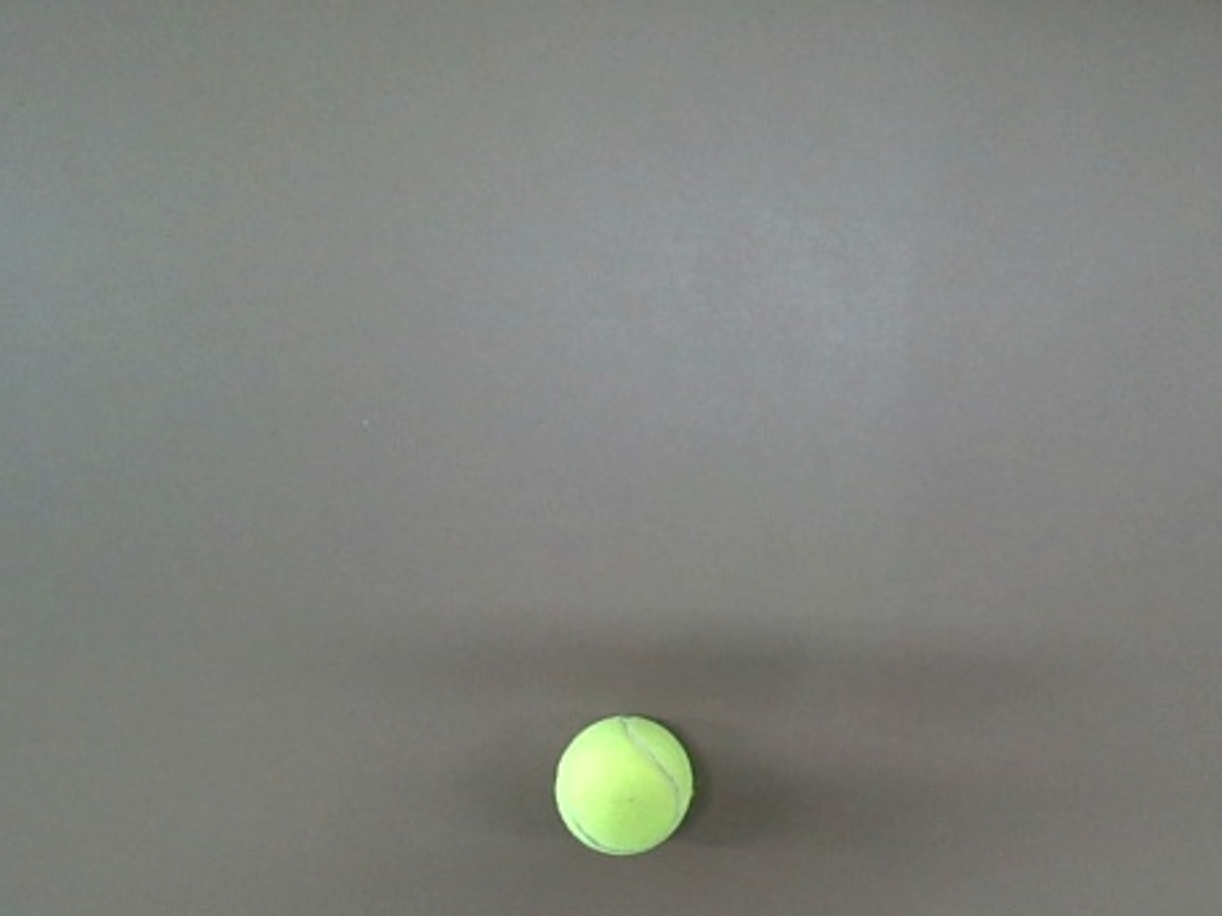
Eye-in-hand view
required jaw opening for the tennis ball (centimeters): 6.6
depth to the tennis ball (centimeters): 50.5
